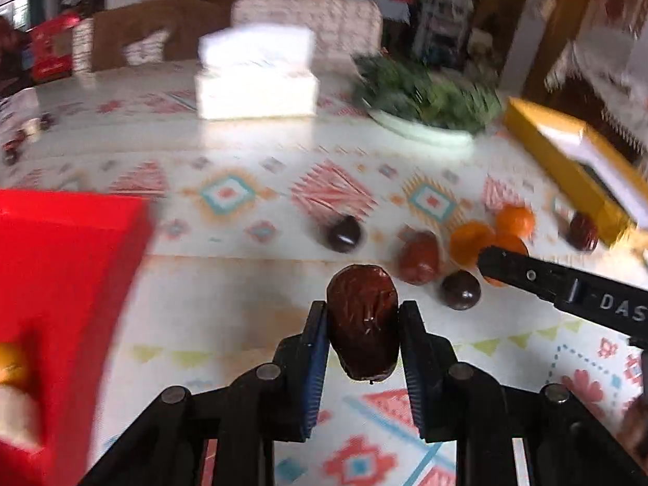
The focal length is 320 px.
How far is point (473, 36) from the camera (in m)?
3.141
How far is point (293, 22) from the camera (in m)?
0.697
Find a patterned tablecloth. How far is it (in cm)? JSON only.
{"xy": [242, 293], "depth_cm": 18.8}
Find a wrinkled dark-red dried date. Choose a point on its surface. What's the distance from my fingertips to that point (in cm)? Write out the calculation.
Where the fingertips would meet: pixel (364, 310), depth ≈ 13.1 cm
Wrinkled dark-red dried date: pixel (364, 327), depth ≈ 10.2 cm
Ahead = object depth − fingertip depth = 10.2 − 13.1 = -2.9 cm
Right of the fingertips ≈ 0.0 cm
Down from the fingertips ≈ -0.2 cm
Distance = √(ahead² + right² + down²) = √((-2.9)² + 0.0² + (-0.2)²) = 2.9 cm
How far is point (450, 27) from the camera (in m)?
3.196
